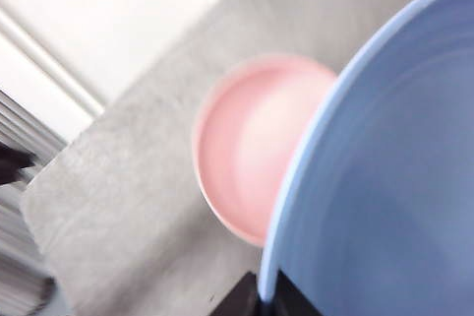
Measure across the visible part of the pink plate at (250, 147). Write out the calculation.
True span: about 19.6 cm
Edges: (215, 215), (285, 55)
Apparent span = sqrt((285 - 215)^2 + (215 - 55)^2) = 175 px
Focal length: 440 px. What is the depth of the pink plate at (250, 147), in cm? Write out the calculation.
Depth = focal length * true span / apparent span = 440 * 19.6 / 175 = 49.3 cm
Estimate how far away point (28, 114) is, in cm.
138.0
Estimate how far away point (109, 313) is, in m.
0.581
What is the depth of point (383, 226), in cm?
12.8
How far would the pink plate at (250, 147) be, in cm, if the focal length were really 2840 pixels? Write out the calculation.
Depth = focal length * true span / apparent span = 2840 * 19.6 / 175 = 318.1 cm
